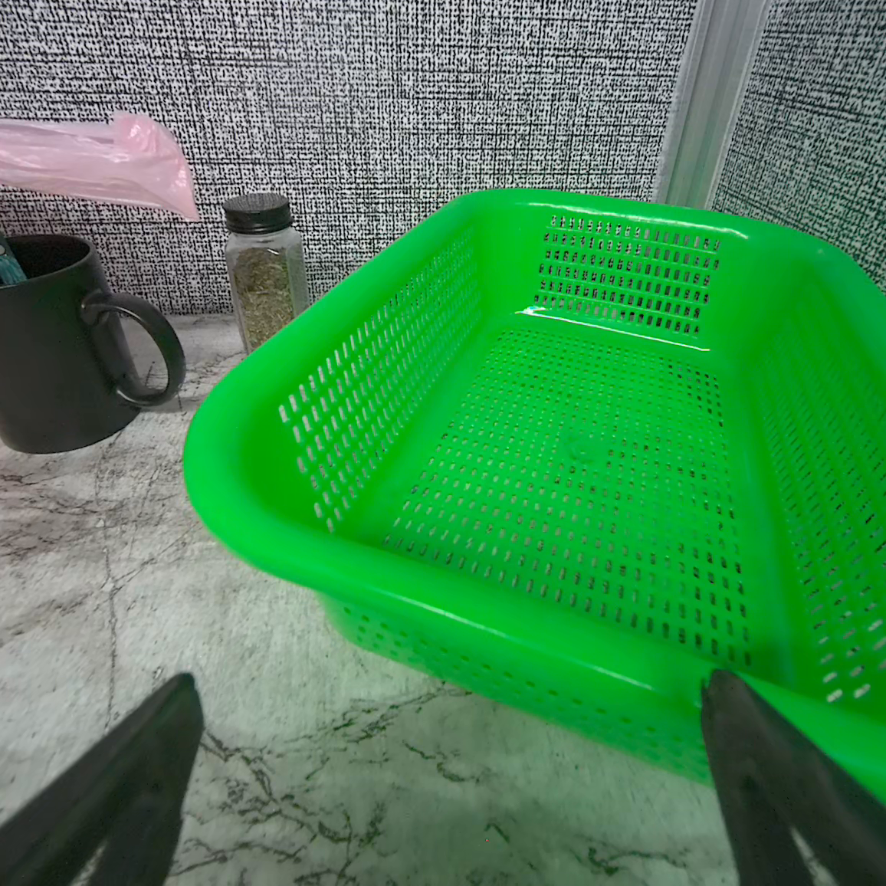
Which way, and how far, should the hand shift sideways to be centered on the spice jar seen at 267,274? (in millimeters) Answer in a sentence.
Centering the tool tip on the spice jar seen at 267,274 calls for a sideways translation of 131 mm left.

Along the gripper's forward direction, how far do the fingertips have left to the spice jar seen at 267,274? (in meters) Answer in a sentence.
The along-axis distance from the fingertips to the spice jar seen at 267,274 works out to 0.29 m.

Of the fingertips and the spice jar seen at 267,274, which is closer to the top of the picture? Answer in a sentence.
The spice jar seen at 267,274 is closer to the top edge than the fingertips.

